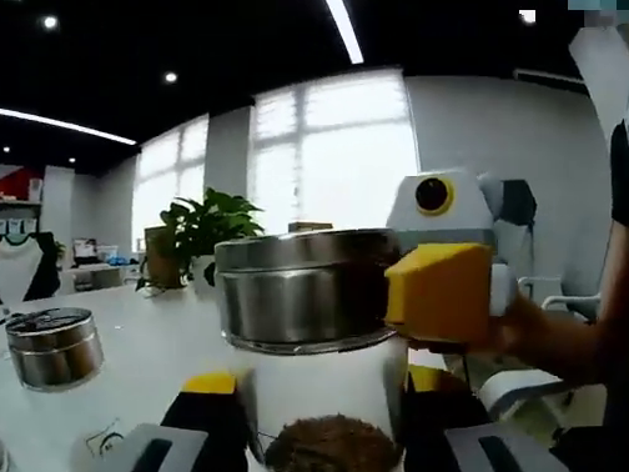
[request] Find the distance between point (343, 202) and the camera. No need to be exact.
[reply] 241cm
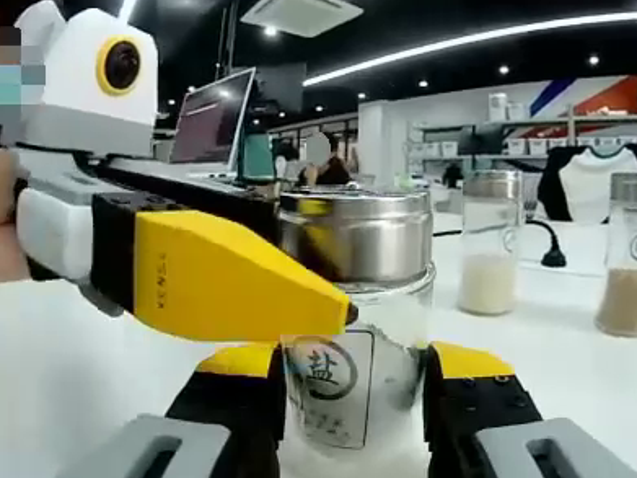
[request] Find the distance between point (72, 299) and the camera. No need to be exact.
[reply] 27cm
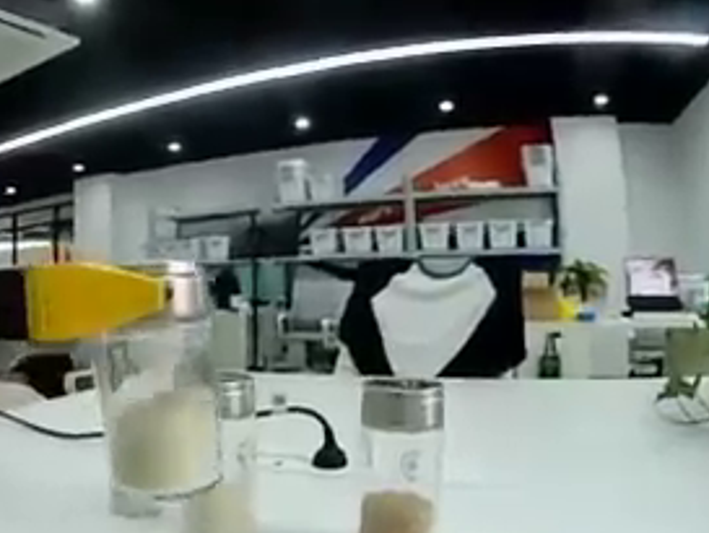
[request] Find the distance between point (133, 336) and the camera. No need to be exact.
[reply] 17cm
